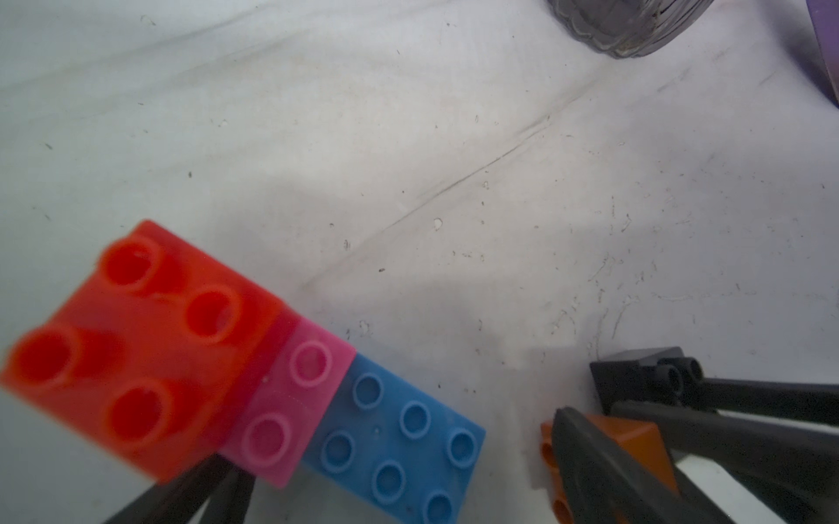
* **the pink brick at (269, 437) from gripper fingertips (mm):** 46
